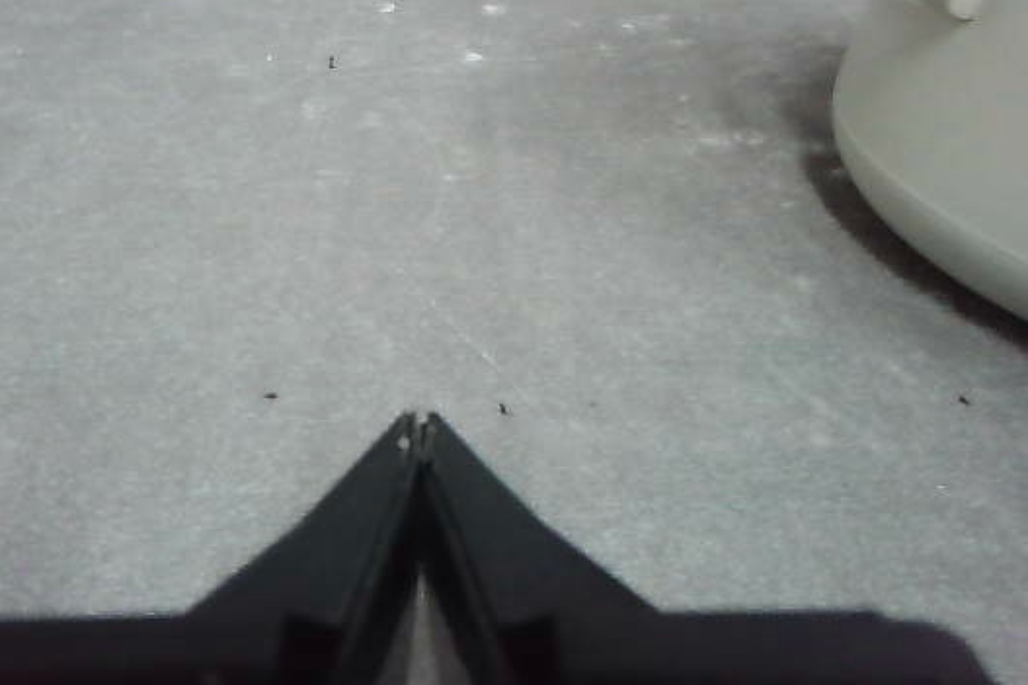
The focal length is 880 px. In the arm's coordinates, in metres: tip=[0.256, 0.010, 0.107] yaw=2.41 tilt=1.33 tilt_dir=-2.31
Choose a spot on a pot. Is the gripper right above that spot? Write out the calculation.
Pot: at (941, 88)
Going straight down, the gripper lands: below the picture
Gap right in the picture ≈ 0.177 m
Gap up in the picture ≈ 0.184 m
Picture right, in the arm's axes = (cos(yaw), sin(yaw)) = (cos(2.41), sin(2.41)) = (-0.744, 0.668)
Picture up, in the arm's axes = (-sin(yaw), cos(yaw)) = (-0.668, -0.744)
Move = gap right × picture right + gap up × picture up = 0.177 × (-0.744, 0.668) + 0.184 × (-0.668, -0.744) = (-0.255, -0.019) m
Goal = tip + move = (0.256, 0.010) + (-0.255, -0.019) = (0.001, -0.009) m
Distance to move = √((-0.255)² + (-0.019)²) = 0.256 m
Lined up (within 0.02 m)? 0.256 ≥ 0.02, so no
